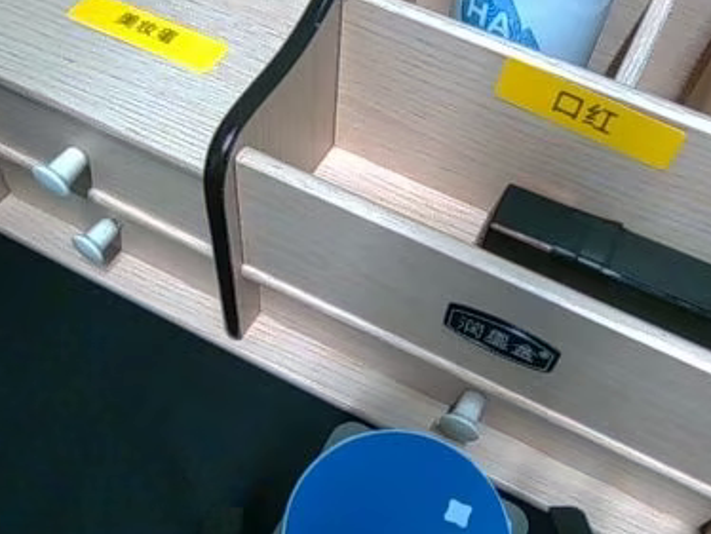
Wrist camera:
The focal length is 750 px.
From the wide drawer at x=567, y=441 to the spot at pixel x=609, y=284 it is 49 millimetres.
From where the picture was taken, the spot at pixel x=666, y=94 is about 248 millimetres away.
The distance of the flat black case at x=624, y=267 from the spot at pixel x=23, y=107 is about 178 millimetres.
The camera is separated from the wide drawer at x=567, y=441 by 219 millimetres.
The spot at pixel x=552, y=187 and the yellow label at x=592, y=111 sit about 31 millimetres from each other.
Seen from the camera, the flat black case at x=624, y=267 lies at a depth of 209 millimetres.
Of the spot at pixel x=153, y=352 and the yellow label at x=592, y=111, nearest the camera position is the yellow label at x=592, y=111.
The spot at pixel x=23, y=107 appears at a camera distance of 219 millimetres.
